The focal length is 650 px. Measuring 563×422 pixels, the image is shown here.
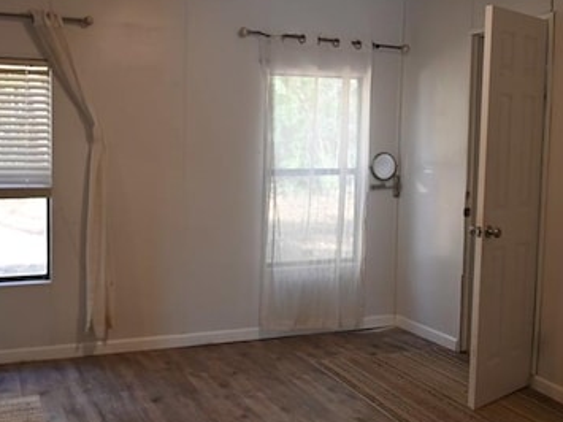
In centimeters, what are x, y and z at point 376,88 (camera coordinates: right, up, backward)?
(70, 92, -491)

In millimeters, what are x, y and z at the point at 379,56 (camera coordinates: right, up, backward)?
(725, 1154, -4891)

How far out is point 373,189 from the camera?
4.98m

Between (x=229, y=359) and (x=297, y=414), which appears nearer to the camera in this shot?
(x=297, y=414)

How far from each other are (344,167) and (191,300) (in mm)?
1445

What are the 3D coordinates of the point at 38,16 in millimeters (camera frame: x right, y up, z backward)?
(-1471, 1179, -3788)

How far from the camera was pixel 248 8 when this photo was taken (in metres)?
4.43

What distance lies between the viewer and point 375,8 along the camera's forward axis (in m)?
4.84

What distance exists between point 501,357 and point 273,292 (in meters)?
1.58

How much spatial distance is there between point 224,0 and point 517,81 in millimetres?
1955

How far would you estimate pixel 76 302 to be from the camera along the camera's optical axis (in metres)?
4.12

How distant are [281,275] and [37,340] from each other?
171 centimetres

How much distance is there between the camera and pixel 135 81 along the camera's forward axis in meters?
4.15

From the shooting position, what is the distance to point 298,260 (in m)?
4.69

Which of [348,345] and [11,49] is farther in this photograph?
[348,345]

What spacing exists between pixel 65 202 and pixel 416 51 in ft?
9.02

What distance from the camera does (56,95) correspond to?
3.93m

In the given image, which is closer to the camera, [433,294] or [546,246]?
[546,246]

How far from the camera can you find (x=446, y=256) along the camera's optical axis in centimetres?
466

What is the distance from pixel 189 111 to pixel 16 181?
1.21 meters

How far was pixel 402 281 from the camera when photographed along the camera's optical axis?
5121 millimetres
